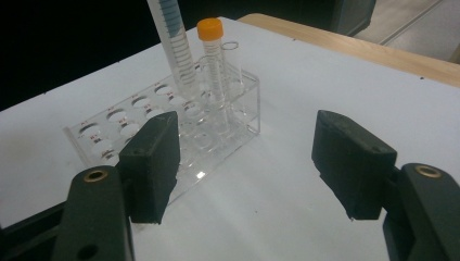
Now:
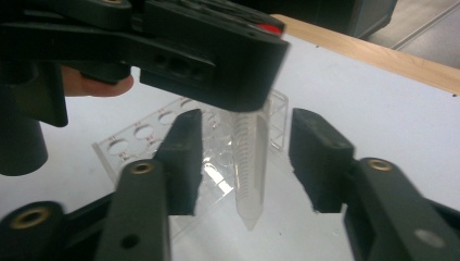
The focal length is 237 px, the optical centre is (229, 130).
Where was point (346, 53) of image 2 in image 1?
[323, 46]
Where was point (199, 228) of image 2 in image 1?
[175, 211]
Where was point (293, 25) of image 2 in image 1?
[271, 22]
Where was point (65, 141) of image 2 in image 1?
[42, 137]
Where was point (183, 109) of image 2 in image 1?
[158, 94]
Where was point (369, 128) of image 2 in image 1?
[343, 111]
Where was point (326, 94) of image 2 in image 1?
[302, 81]
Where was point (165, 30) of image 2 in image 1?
out of view
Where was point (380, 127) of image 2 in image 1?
[353, 109]
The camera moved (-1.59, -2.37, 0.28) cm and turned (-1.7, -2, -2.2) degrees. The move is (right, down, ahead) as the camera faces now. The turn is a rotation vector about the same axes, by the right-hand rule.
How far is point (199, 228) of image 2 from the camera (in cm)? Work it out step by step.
Match in image 1: (175, 211)
Lens distortion: small
With the camera's turn undone = (175, 211) rotated by (1.7, 2, 2.2) degrees = (181, 201)
Disparity in y = 201 - 228 = -27 px
Pixels from centre = 201 - 130 = 71 px
Depth = (focal length · move down - pixels from centre · move ahead) / disparity = (237 · (-2.37) - 71 · 0.28) / (-27) = (-561.69 - 19.88) / (-27) = -581.57 / (-27) = 21.5 cm
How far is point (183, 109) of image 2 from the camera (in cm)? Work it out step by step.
Match in image 1: (158, 94)
Lens distortion: small
With the camera's turn undone = (158, 94) rotated by (1.7, 2, 2.2) degrees = (168, 85)
Disparity in y = 85 - 109 = -24 px
Pixels from centre = 85 - 130 = -45 px
Depth = (focal length · move down - pixels from centre · move ahead) / disparity = (237 · (-2.37) - (-45) · 0.28) / (-24) = (-561.69 - (-12.6)) / (-24) = -549.09 / (-24) = 22.9 cm
